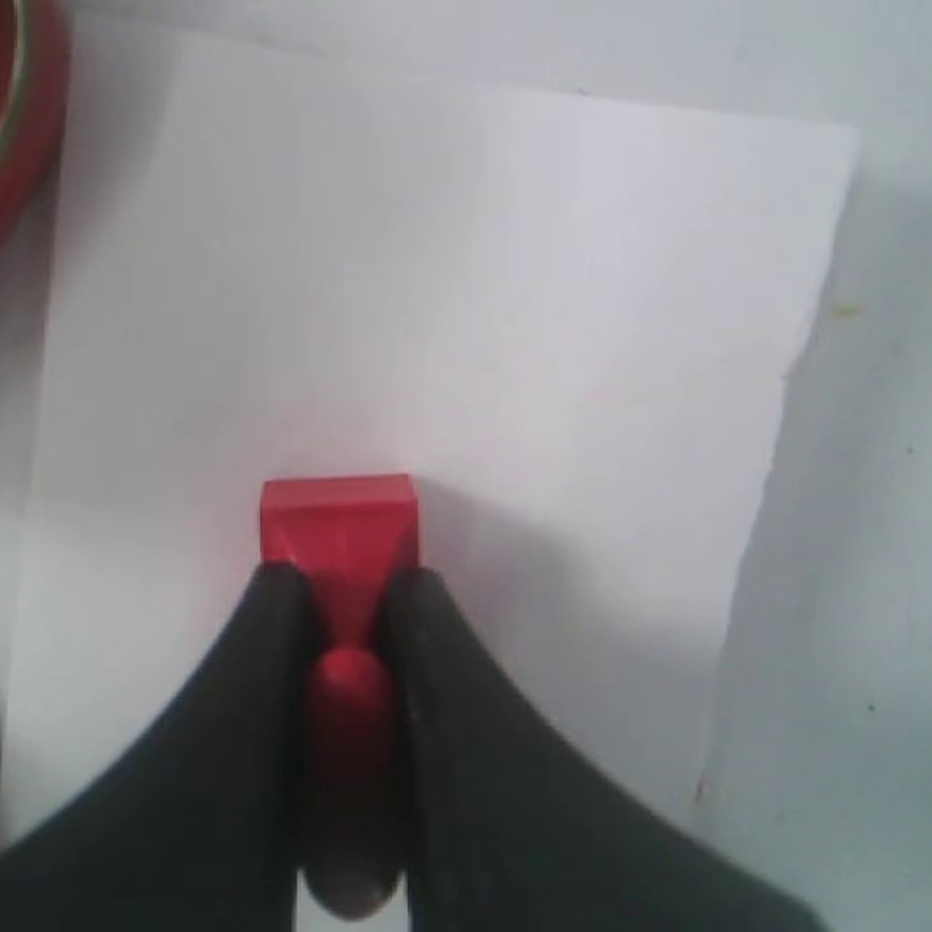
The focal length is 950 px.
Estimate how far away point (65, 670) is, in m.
0.14
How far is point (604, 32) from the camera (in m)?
0.12
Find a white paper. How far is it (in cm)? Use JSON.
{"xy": [496, 313], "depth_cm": 12.6}
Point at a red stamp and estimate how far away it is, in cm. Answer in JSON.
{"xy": [336, 521], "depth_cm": 11.9}
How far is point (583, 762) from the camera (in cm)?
7.5
